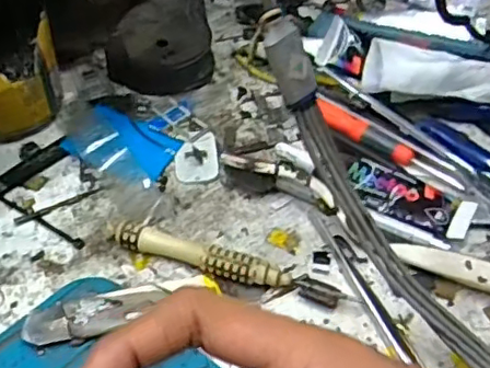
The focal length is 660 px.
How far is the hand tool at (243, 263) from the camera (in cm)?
32.0
